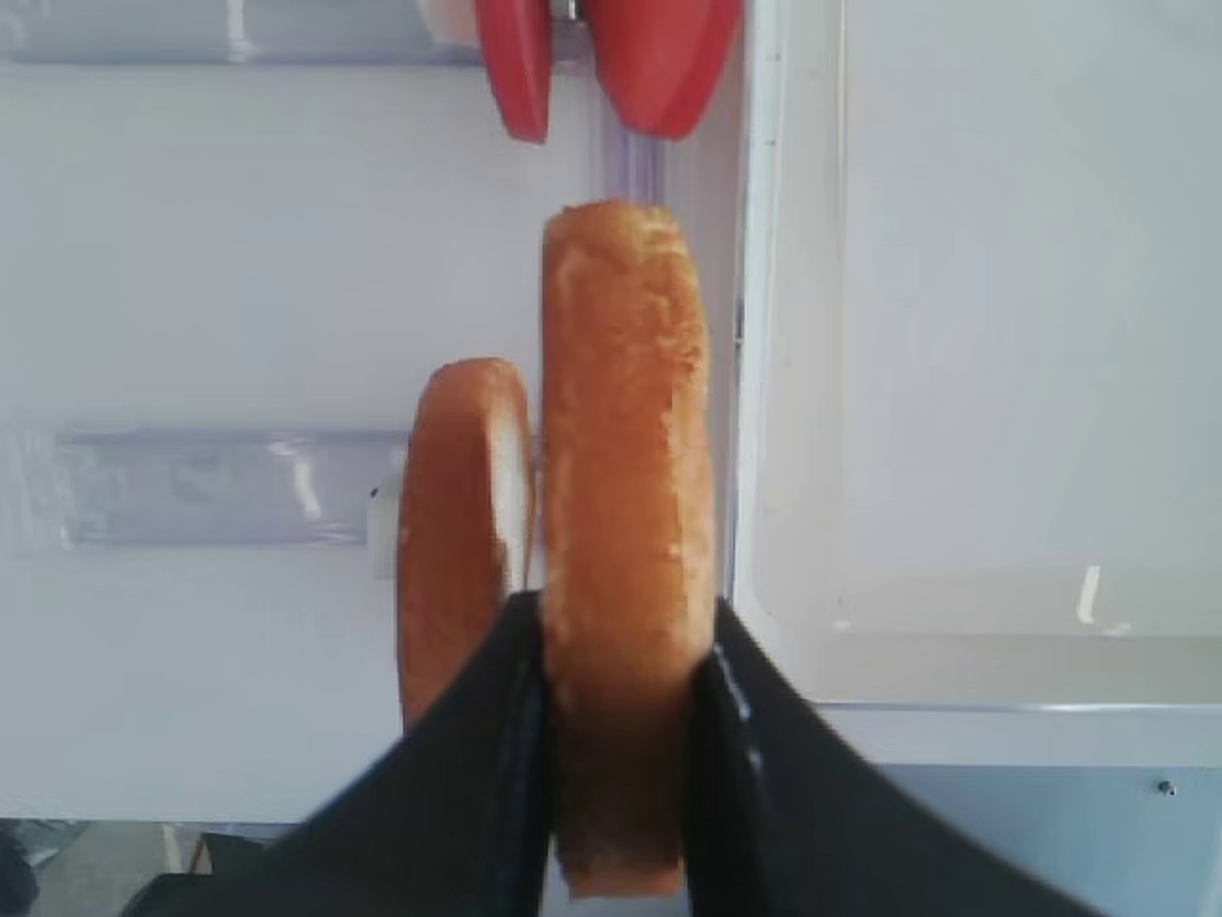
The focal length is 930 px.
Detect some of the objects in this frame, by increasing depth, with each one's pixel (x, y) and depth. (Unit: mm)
red plastic object: [514, 35], 167 mm
red plastic object: [659, 62], 176 mm
white tray: [182, 247], 248 mm
clear plastic tray: [65, 488], 266 mm

